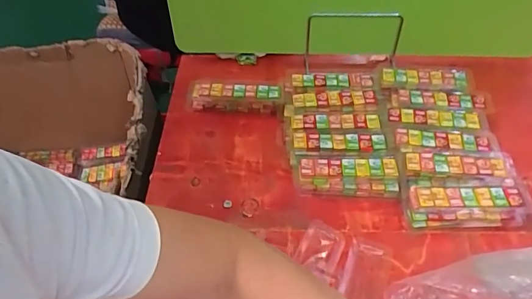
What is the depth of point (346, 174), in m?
0.542
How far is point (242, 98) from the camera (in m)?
0.646
